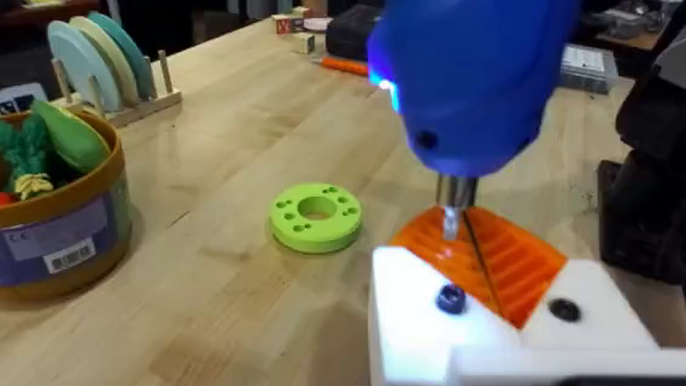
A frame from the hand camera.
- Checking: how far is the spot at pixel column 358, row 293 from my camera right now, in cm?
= 36.5
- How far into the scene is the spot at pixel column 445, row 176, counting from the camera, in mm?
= 122
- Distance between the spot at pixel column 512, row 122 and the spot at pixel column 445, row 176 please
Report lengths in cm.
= 2.5
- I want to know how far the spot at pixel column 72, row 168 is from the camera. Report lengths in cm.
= 36.1
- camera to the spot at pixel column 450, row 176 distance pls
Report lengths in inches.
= 4.7
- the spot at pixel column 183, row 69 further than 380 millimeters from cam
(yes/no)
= yes
